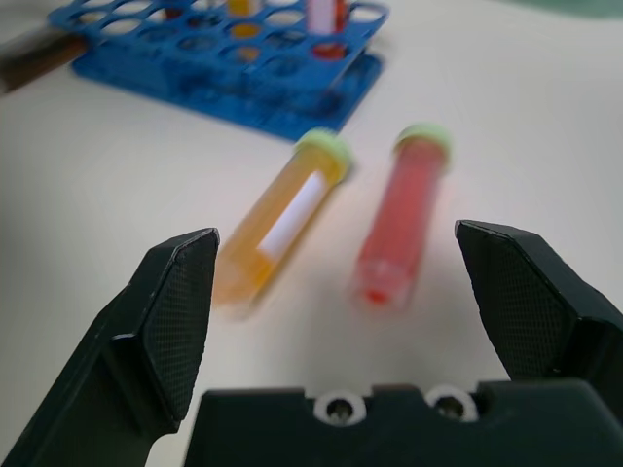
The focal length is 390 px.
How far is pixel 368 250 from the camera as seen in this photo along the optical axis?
173 millimetres

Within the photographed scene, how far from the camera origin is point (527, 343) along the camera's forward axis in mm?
74

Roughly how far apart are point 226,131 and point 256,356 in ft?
0.531

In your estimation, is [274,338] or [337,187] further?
[337,187]

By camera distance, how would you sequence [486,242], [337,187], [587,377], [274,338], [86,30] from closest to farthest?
[587,377] → [486,242] → [274,338] → [337,187] → [86,30]

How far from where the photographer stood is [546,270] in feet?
0.229

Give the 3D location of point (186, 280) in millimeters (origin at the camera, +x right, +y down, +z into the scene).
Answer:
(-26, 10, 81)

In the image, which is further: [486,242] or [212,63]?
[212,63]

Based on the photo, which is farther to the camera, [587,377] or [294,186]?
[294,186]

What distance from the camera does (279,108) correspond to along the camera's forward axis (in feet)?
0.862

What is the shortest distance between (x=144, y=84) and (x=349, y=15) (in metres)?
0.166

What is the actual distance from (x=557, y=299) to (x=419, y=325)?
0.353ft

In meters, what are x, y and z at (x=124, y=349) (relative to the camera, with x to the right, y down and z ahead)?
(-0.029, 0.018, 0.060)

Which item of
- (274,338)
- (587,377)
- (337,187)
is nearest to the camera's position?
(587,377)

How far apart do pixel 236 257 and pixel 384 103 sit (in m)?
0.172

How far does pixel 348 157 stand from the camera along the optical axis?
21.8 cm

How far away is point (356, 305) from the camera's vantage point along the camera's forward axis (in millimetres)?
175

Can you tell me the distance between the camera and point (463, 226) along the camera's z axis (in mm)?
102

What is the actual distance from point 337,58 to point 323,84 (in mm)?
44

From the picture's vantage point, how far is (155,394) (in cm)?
6.6

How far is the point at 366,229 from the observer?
0.669ft

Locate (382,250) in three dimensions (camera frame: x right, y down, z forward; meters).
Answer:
(0.033, 0.007, 0.170)

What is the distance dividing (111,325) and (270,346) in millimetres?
108
